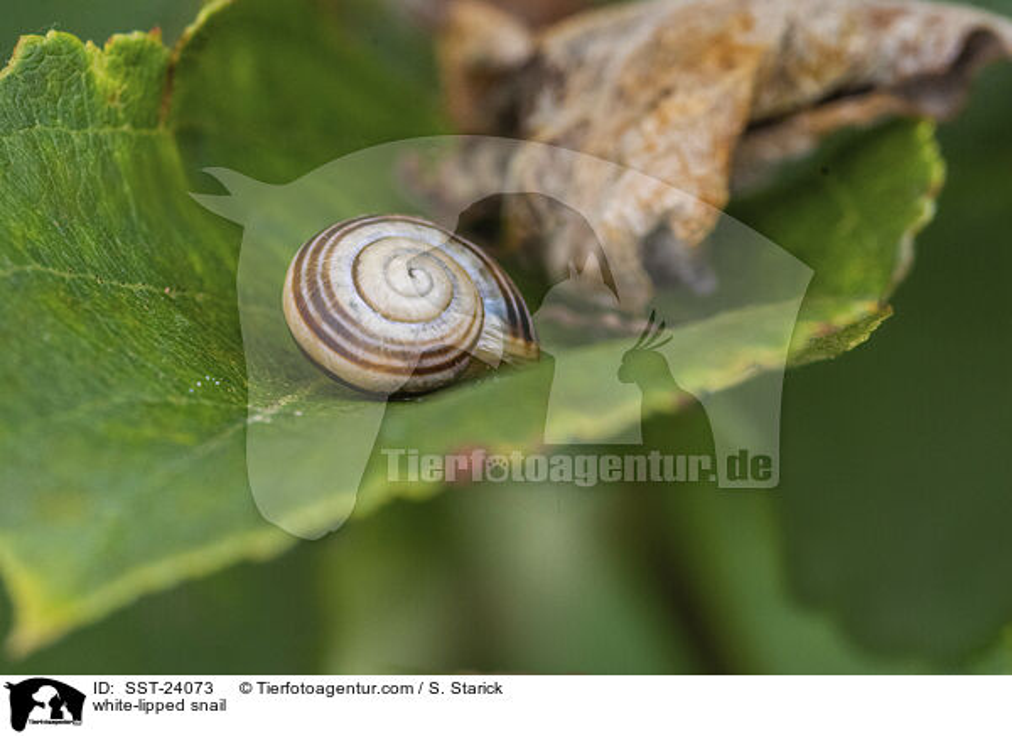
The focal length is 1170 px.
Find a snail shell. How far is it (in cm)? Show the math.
Pixel: (402, 306)
Edges: (287, 286), (533, 330)
Size in the image = sqrt((533 - 287)^2 + (330 - 286)^2) = 250 px
True size: about 1.9 cm
Distance = focal length * true size / size in the image = 1170 * 1.9 / 250 = 8.9 cm
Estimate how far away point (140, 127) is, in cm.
9.1
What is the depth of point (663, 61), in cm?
10.5
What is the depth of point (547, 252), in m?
0.102
